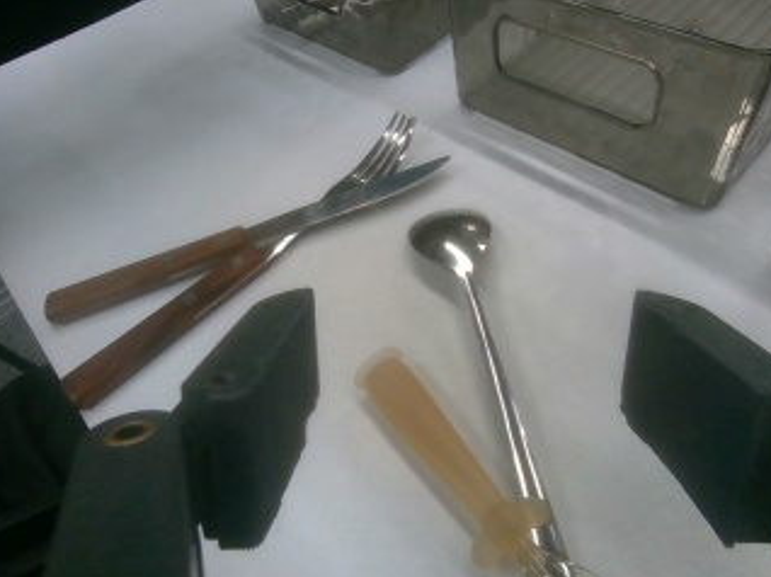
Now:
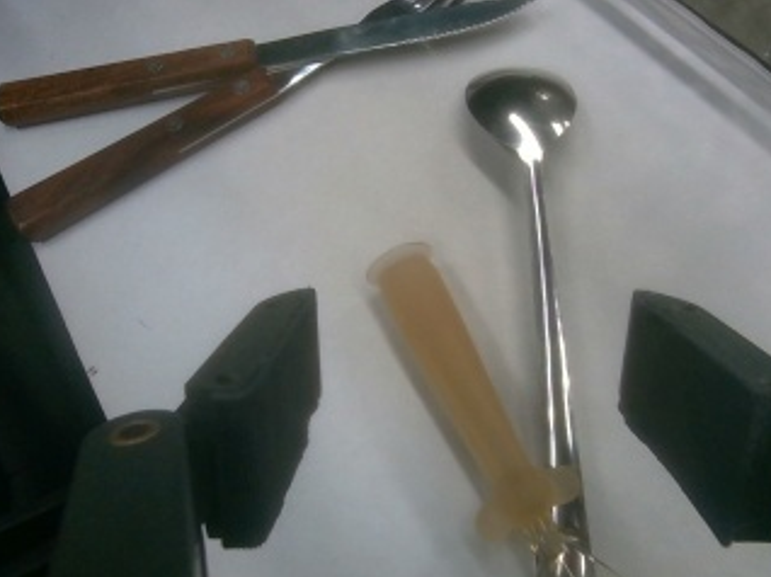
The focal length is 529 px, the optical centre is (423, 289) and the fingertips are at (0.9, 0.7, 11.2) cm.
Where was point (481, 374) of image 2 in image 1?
[457, 439]
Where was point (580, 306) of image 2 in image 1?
[525, 374]
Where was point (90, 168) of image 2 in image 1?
[126, 343]
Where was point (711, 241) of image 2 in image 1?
[615, 306]
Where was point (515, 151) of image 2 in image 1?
[452, 269]
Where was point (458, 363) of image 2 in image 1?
[434, 432]
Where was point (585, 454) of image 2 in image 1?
[549, 485]
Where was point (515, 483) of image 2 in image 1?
[496, 515]
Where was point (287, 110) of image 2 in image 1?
[275, 271]
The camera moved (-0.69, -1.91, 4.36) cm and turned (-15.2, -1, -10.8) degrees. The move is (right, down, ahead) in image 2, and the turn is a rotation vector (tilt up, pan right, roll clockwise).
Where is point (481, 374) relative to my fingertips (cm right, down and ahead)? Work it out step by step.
Same point in image 1: (457, 439)
Lens distortion: small
Without the rotation = (457, 439) rotated by (15.2, 1, 10.8) degrees = (450, 300)
Parallax in y = 300 − 374 = -74 px
Pixels from centre = 300 − 289 = 11 px
Depth = (focal length × move down − pixels from centre × move ahead) ÷ parallax = (529 × (-1.91) − 11 × 4.36) ÷ (-74) = (-1010.39 − 47.96) ÷ (-74) = -1058.35 ÷ (-74) = 14.3 cm
Right of the camera = (x − centre x) × depth ÷ focal length = (481 − 423) × 14.3 ÷ 529 = 1.6 cm
Down from the camera = (y − centre y) × depth ÷ focal length = (374 − 289) × 14.3 ÷ 529 = 2.3 cm
Offset = (right, down, depth) − fingertips = (1.6, 2.3, 14.3) − (0.9, 0.7, 11.2) = (0.7, 1.6, 3.1) cm
Would the fingertips close on that exact spot? no
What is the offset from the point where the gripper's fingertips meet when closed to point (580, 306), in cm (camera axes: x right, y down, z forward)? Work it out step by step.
Same point in image 1: (525, 374)
Lens distortion: small
Without the rotation = (525, 374) rotated by (15.2, 1, 10.8) degrees = (529, 252)
Parallax in y = 252 − 306 = -54 px
Pixels from centre = 252 − 289 = -37 px
Depth = (focal length × move down − pixels from centre × move ahead) ÷ parallax = (529 × (-1.91) − (-37) × 4.36) ÷ (-54) = (-1010.39 − (-161.32)) ÷ (-54) = -849.07 ÷ (-54) = 15.7 cm
Right of the camera = (x − centre x) × depth ÷ focal length = (580 − 423) × 15.7 ÷ 529 = 4.7 cm
Down from the camera = (y − centre y) × depth ÷ focal length = (306 − 289) × 15.7 ÷ 529 = 0.5 cm
Offset = (right, down, depth) − fingertips = (4.7, 0.5, 15.7) − (0.9, 0.7, 11.2) = (3.8, -0.2, 4.5) cm
Would the fingertips close on that exact spot? no
